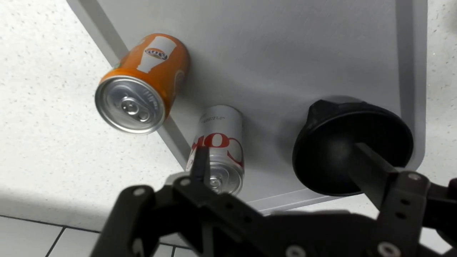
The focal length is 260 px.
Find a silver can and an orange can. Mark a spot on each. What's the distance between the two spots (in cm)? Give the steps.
Silver can: pixel (219, 130), depth ≈ 26.9 cm
Orange can: pixel (138, 86), depth ≈ 19.3 cm
Offset across the image ≈ 6.6 cm
Depth offset = 26.9 − 19.3 = 7.6 cm
Straight-line distance = √(offset across the image² + depth offset²) = √(6.6² + 7.6²) = 10.1 cm
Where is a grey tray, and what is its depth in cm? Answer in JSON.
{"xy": [284, 54], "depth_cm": 27.9}
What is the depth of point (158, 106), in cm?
20.2
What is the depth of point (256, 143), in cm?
35.2
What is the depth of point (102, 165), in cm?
38.8
